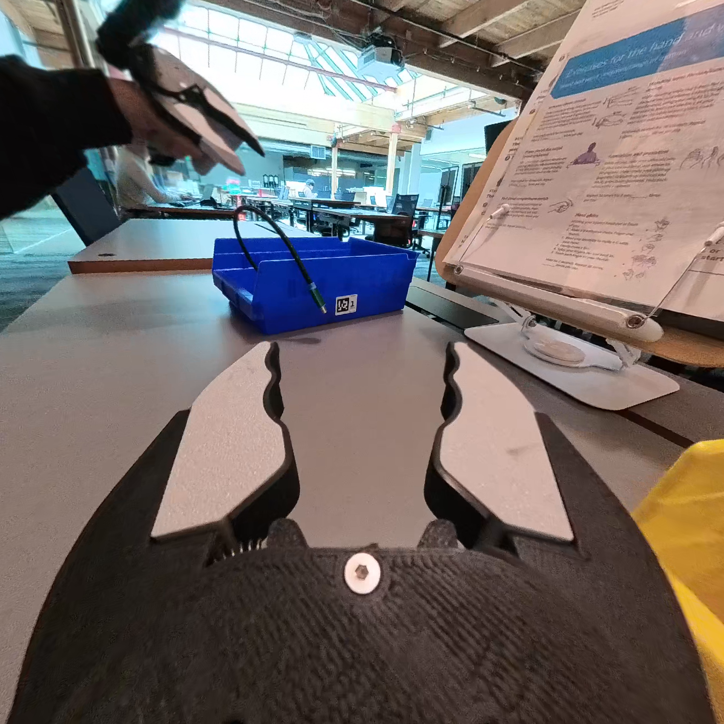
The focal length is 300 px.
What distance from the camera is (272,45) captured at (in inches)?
189.33

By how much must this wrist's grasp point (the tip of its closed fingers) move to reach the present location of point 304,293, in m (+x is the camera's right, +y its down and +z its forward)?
(-0.080, -0.088, 0.281)

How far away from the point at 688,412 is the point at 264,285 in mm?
498

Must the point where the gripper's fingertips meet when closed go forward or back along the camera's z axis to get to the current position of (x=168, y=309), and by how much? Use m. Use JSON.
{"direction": "forward", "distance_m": 0.347}

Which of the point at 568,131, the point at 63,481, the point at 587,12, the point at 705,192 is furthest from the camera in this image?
the point at 587,12

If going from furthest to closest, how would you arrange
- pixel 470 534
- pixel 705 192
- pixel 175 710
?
pixel 705 192 → pixel 470 534 → pixel 175 710

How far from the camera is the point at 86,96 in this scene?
34.0 centimetres

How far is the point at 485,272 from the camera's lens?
1.177 ft

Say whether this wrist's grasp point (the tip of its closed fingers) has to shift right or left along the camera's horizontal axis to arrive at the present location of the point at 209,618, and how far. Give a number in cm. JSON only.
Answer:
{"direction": "left", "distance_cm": 2.3}

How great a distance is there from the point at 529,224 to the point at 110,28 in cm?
49.4

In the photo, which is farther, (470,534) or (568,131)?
(568,131)

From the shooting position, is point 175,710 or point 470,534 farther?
point 470,534

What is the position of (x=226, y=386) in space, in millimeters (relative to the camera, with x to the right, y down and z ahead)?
(-44, 8, 98)

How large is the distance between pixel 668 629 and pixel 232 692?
65mm

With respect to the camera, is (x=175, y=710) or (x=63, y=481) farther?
(x=63, y=481)

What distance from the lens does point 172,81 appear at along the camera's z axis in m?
0.35

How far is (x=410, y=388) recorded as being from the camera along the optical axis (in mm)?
329

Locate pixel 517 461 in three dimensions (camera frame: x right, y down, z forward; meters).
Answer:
(0.038, 0.024, 0.074)

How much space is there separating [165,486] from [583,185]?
16.65 inches

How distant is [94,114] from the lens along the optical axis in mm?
349

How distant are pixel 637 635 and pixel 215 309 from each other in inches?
21.89

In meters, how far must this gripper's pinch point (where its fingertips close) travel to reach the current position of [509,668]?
0.12

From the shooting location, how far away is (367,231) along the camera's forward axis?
4624 millimetres

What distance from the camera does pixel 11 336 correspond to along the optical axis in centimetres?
37.4

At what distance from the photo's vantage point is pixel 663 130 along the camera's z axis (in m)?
0.28

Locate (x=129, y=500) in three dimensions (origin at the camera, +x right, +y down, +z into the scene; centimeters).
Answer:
(-5.0, 3.0, 6.5)

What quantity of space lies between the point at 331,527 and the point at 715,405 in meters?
0.44
